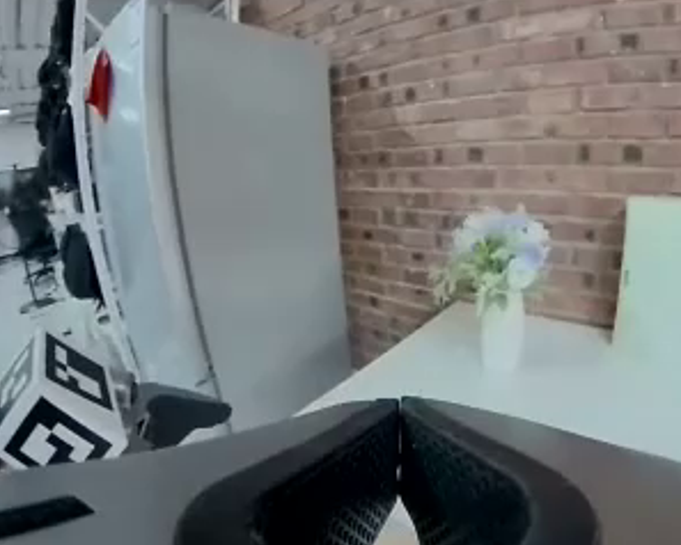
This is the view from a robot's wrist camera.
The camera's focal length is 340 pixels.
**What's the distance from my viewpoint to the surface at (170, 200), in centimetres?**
Around 68.1cm

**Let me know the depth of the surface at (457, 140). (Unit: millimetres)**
Around 786mm

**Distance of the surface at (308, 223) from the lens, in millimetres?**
Around 986mm

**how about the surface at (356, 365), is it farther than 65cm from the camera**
Yes

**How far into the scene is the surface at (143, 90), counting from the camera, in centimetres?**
Around 58.4cm

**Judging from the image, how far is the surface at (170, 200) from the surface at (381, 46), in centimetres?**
Around 68.5cm

